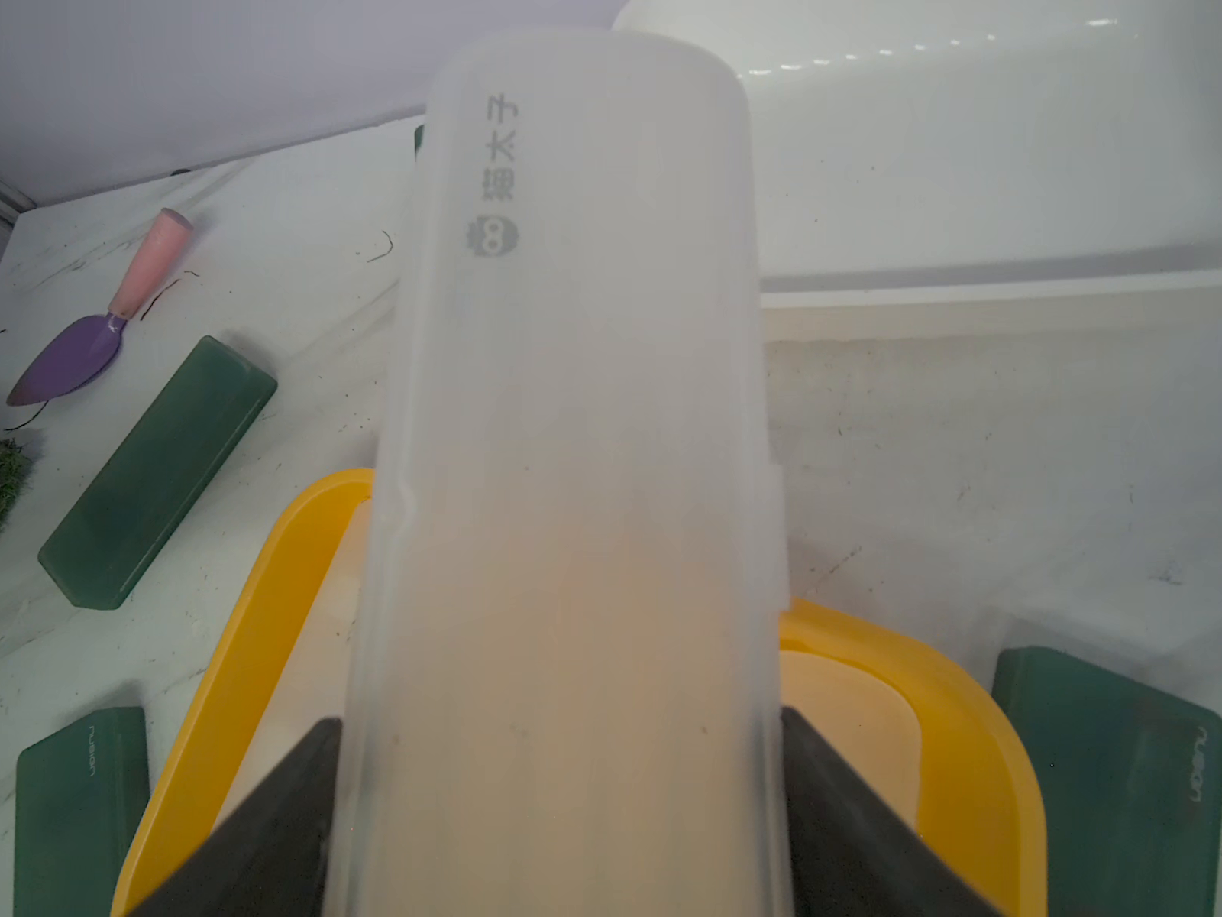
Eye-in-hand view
Set the gripper width for the outer green case at [112, 533]: how wide is it?

Roughly 7.4 centimetres.

From this vantage point, how far off is the purple trowel?

Roughly 46.4 centimetres.

how far away is the outer green case at [112, 533] from the purple trowel at [82, 351]

Roughly 19.9 centimetres.

